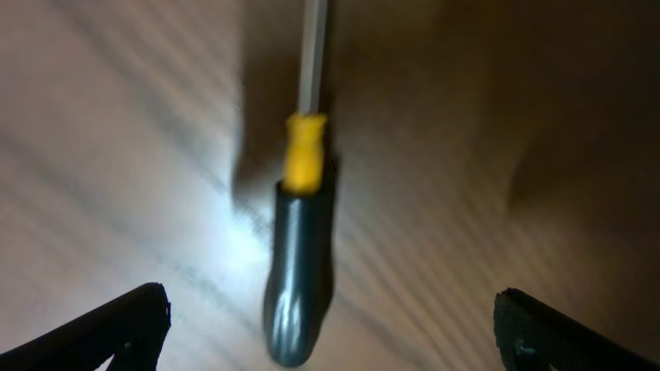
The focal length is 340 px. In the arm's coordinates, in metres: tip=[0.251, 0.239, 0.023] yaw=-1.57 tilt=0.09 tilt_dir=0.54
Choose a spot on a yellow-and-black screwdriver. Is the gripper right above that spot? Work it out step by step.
Yellow-and-black screwdriver: at (299, 287)
Where the gripper would land: (334, 243)
Offset right in the picture ≈ -0.012 m
Offset up in the picture ≈ -0.012 m
Picture right, in the arm's axes = (cos(yaw), sin(yaw)) = (cos(-1.57), sin(-1.57)) = (0.001, -1.000)
Picture up, in the arm's axes = (-sin(yaw), cos(yaw)) = (1.000, 0.001)
Move = offset right × picture right + offset up × picture up = -0.012 × (0.001, -1.000) + (-0.012) × (1.000, 0.001) = (-0.012, 0.012) m
Goal = tip + move = (0.251, 0.239) + (-0.012, 0.012) = (0.239, 0.251) m
Distance to move = √((-0.012)² + 0.012²) = 0.017 m
Lined up (within 0.02 m)? 0.017 < 0.02, so yes
